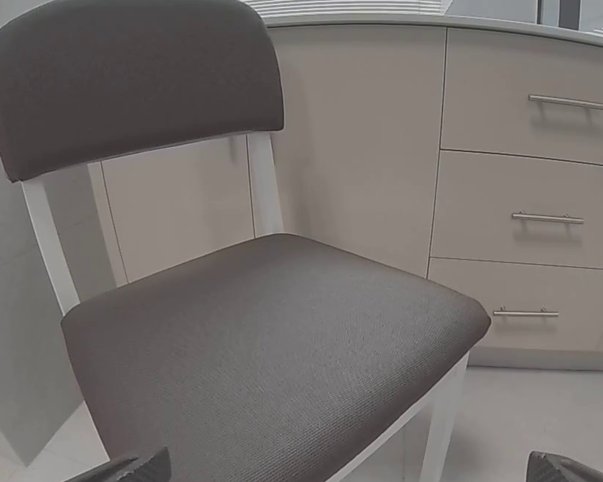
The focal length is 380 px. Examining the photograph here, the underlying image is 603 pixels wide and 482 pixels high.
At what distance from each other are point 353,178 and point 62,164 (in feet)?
1.66

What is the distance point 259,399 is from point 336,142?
1.802 feet

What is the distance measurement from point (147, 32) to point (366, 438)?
19.45 inches

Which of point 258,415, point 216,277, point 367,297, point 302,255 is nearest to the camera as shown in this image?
point 258,415

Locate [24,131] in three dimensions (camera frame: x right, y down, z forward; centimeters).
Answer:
(-29.9, -12.0, 36.0)

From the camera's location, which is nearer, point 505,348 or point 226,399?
point 226,399

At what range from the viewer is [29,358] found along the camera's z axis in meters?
0.70

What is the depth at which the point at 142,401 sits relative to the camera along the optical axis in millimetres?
277

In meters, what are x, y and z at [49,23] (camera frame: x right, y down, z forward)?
(-0.279, -0.240, 0.351)

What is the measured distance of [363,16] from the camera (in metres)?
0.61

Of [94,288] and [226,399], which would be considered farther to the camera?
[94,288]

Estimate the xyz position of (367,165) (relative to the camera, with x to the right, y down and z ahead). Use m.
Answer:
(0.125, -0.145, 0.722)

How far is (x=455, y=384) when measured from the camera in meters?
0.42

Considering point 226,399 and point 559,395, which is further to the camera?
point 559,395

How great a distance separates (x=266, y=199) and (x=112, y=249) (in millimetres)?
526

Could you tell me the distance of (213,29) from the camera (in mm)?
479

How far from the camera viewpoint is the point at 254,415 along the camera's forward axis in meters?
0.26

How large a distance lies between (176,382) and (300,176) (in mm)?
537

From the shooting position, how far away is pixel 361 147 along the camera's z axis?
71.1 centimetres

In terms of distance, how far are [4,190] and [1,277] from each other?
0.17m

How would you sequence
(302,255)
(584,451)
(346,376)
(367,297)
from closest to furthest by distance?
(346,376)
(367,297)
(302,255)
(584,451)

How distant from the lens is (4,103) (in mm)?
340

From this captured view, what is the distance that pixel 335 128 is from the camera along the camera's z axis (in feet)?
2.32
